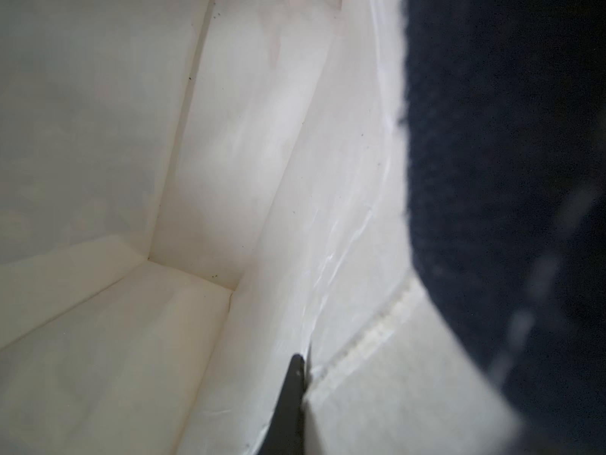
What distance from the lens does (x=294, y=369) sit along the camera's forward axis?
3.35 inches

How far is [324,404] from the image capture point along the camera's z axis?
70mm

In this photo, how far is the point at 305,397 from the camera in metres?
0.07

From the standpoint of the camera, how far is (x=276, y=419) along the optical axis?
0.222ft
